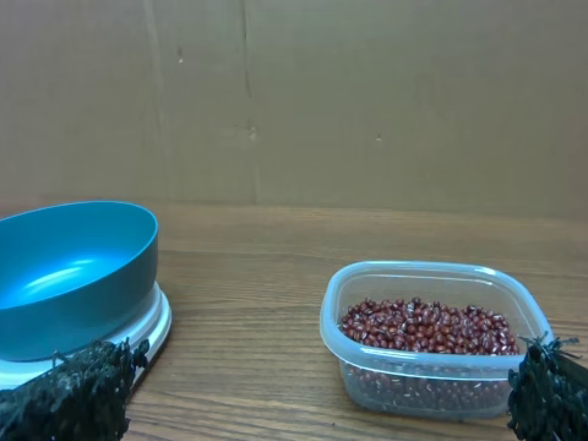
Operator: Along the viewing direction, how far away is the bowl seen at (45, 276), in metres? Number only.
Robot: 0.396
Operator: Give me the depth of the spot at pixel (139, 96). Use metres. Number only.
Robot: 0.621
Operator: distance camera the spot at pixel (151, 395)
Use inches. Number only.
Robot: 12.6
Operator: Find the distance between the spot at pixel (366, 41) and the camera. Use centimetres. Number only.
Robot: 52.7
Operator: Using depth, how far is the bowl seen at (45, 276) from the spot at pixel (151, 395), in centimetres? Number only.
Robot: 16.7
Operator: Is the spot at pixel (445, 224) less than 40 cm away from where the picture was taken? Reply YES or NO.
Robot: NO
